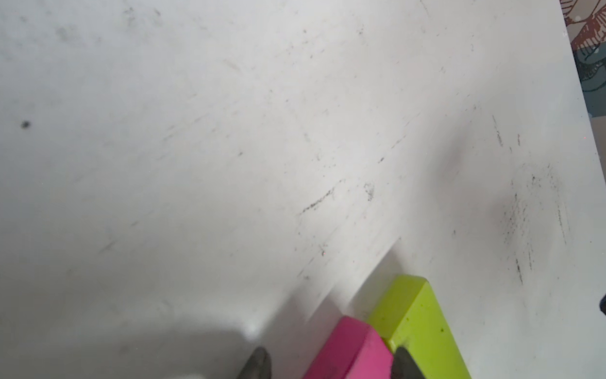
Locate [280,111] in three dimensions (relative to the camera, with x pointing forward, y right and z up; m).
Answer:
(0.109, -0.007, 0.024)

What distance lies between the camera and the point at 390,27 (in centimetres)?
14.7

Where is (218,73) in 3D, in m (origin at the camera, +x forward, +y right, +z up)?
(0.097, -0.024, 0.032)

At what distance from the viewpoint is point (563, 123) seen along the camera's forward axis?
0.944 feet

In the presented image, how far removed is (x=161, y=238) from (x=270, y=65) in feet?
0.196

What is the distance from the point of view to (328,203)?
0.119 meters

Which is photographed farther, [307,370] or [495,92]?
[495,92]

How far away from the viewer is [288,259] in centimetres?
10.9

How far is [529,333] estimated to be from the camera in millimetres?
214

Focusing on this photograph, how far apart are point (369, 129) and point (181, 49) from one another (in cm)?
7.5

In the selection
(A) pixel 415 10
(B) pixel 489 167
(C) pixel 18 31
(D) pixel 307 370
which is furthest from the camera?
(B) pixel 489 167

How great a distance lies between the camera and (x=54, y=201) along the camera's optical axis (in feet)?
0.247

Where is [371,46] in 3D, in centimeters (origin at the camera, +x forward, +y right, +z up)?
(13.8, 3.0, 5.8)

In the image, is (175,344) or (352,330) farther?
(352,330)

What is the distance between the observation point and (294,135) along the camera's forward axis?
0.112m

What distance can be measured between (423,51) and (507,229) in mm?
123

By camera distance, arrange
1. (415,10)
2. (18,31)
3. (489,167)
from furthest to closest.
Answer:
(489,167) > (415,10) > (18,31)

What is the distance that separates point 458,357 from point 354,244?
0.067m

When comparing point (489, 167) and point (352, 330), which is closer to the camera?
point (352, 330)

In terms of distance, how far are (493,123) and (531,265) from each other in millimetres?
101

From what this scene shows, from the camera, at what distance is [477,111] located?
0.191 meters

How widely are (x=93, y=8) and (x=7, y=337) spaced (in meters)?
0.069

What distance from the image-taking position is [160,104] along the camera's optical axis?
0.289ft
